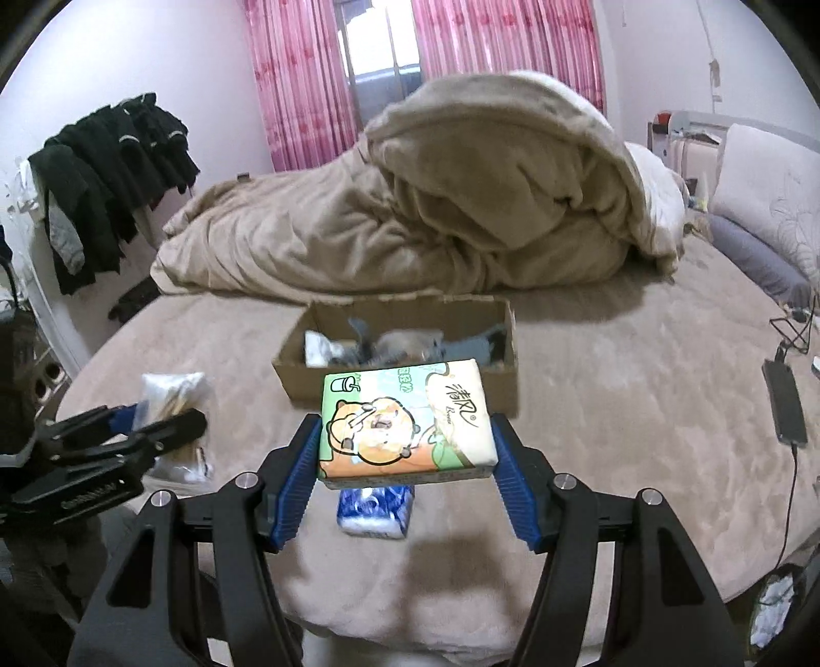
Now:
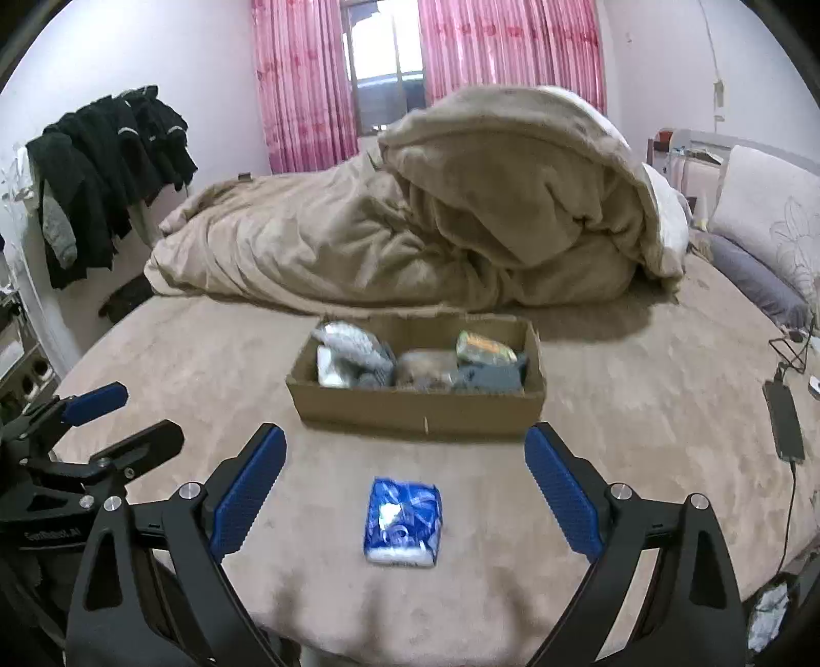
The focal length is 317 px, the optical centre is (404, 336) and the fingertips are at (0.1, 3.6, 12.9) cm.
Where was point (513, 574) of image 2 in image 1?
[481, 548]
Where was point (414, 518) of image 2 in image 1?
[385, 489]
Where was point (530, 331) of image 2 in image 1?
[507, 310]
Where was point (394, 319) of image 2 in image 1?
[375, 304]
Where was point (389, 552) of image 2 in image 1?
[360, 522]
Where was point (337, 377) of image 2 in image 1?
[321, 358]
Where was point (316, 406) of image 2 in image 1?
[301, 386]
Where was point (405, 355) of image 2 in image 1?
[384, 336]
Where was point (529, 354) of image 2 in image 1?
[505, 331]
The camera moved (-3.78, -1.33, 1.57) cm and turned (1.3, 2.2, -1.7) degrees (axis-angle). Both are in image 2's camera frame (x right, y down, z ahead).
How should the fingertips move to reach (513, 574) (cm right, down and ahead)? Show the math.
Match in image 1: (481, 548)
Lens distortion: too large to triangulate
Depth ≈ 18.6 cm
Right of the camera ≈ 8.5 cm
Down from the camera ≈ 18.7 cm
Offset = (right, down, depth) - fingertips = (8.5, 18.7, 18.6) - (0.1, 3.6, 12.9) = (8.4, 15.1, 5.7) cm
Would the fingertips close on that exact spot? no
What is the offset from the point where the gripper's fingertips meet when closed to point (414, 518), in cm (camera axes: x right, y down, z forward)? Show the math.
Match in image 1: (385, 489)
Lens distortion: too large to triangulate
Depth ≈ 22.4 cm
Right of the camera ≈ 0.8 cm
Down from the camera ≈ 14.5 cm
Offset = (right, down, depth) - fingertips = (0.8, 14.5, 22.4) - (0.1, 3.6, 12.9) = (0.7, 10.9, 9.5) cm
Would the fingertips close on that exact spot? no
